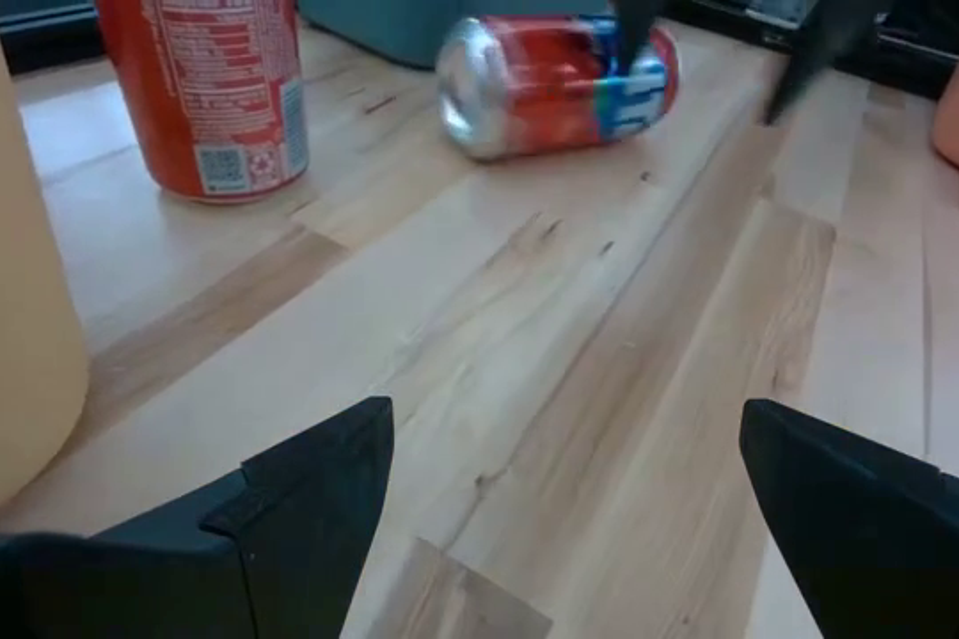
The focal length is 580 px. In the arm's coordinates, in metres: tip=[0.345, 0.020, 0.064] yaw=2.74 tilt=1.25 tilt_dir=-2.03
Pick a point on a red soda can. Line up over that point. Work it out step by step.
Red soda can: at (201, 52)
Where the gripper would land: (512, 580)
Offset right in the image ≈ -0.121 m
Offset up in the image ≈ 0.137 m
Image right, in the arm's axes = (cos(yaw), sin(yaw)) = (cos(2.74), sin(2.74)) = (-0.920, 0.391)
Image up, in the arm's axes = (-sin(yaw), cos(yaw)) = (-0.391, -0.920)
Move = offset right · image right + offset up · image up = -0.121 · (-0.920, 0.391) + 0.137 · (-0.391, -0.920) = (0.058, -0.173) m
New position = tip + move = (0.345, 0.020) + (0.058, -0.173) = (0.403, -0.153) m
Distance to move = √(0.058² + (-0.173)²) = 0.182 m
Lined up to begin with (within 0.02 m)? 0.182 ≥ 0.02, so no
